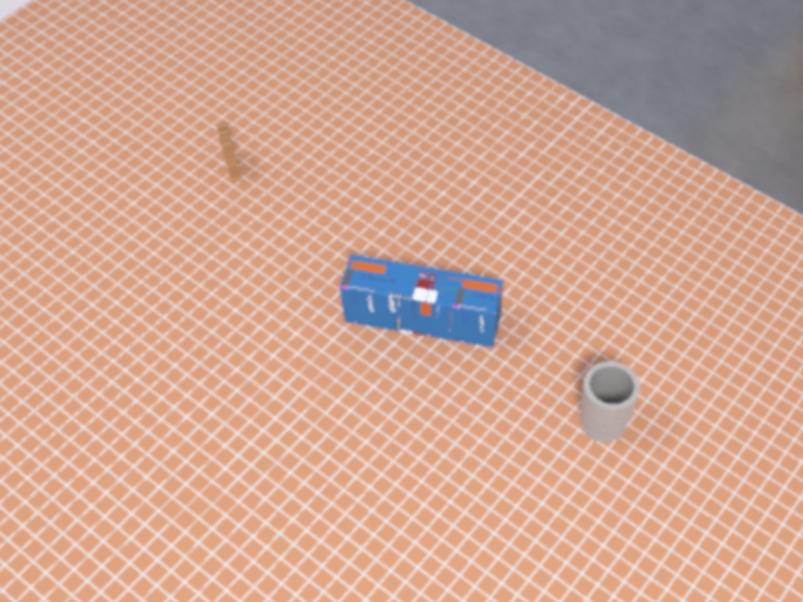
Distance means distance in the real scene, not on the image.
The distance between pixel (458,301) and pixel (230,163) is 30 cm.
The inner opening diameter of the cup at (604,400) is 4 cm.
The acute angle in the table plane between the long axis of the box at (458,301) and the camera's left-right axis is 13°.
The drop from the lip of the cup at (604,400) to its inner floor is 6 cm.
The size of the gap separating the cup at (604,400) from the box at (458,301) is 10 cm.
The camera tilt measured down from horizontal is 54°.
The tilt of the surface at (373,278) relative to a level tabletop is 0°.
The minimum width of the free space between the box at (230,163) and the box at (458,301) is 19 cm.
